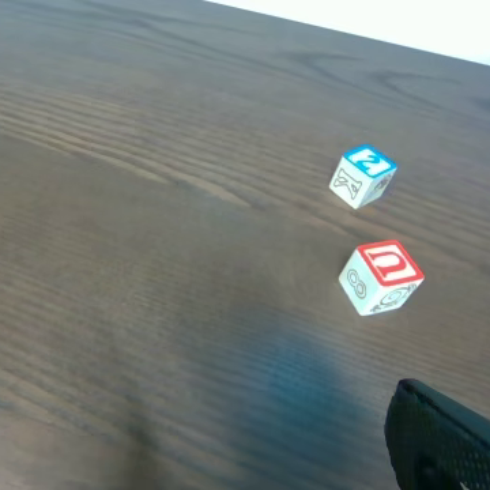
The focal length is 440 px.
<question>Quick check: is the cube at pixel 366,169 to the left of the end effector? Return a boolean.</question>
<answer>false</answer>
<question>Which sideways move, left or right, lines the gripper up with the block at pixel 383,276?</question>
<answer>right</answer>
<question>To bring the block at pixel 383,276 over to the cube at pixel 366,169, does the robot need to move it down or up in the image?</question>
<answer>up</answer>
